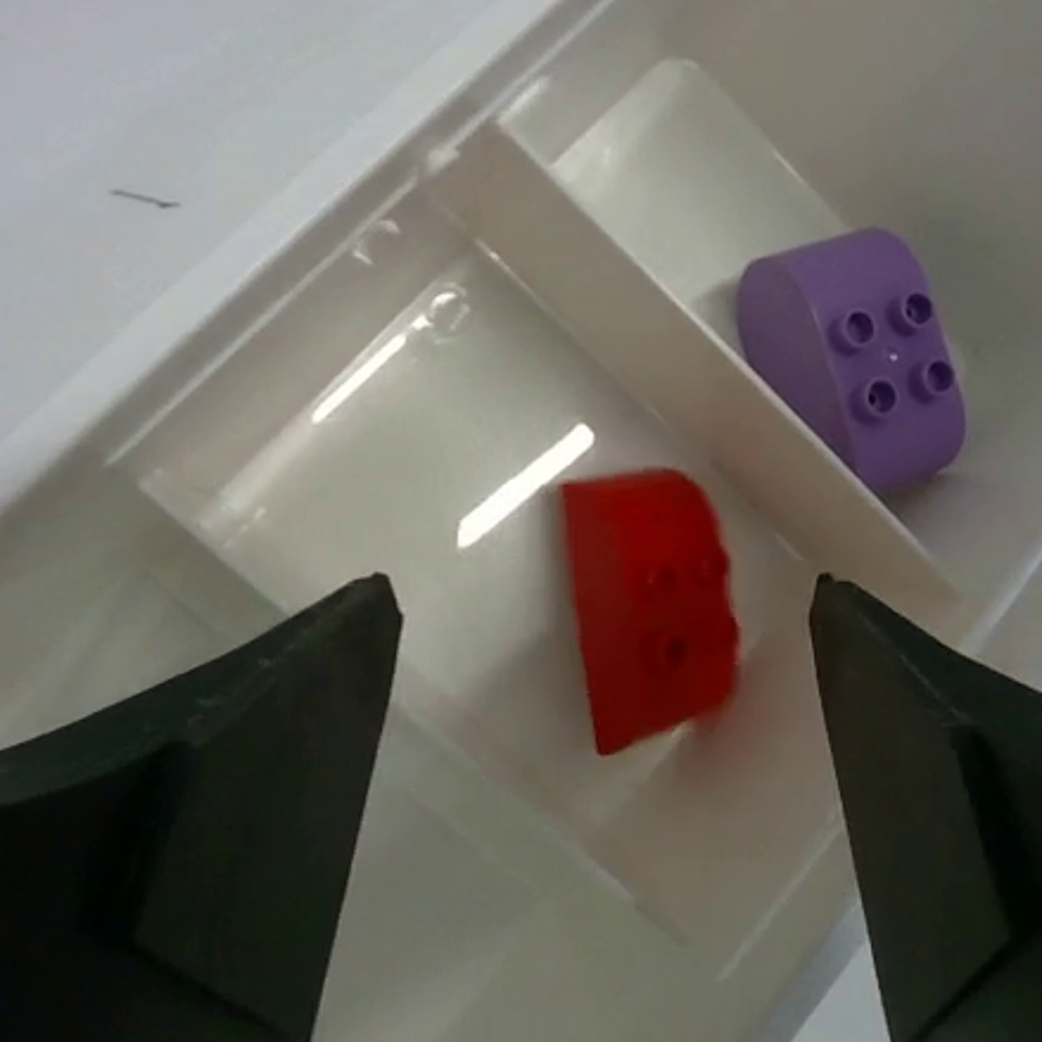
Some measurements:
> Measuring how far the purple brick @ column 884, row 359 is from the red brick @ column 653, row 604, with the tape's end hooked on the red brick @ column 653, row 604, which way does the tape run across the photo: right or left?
Right.
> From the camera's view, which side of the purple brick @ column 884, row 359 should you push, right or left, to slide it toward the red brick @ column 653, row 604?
Right.
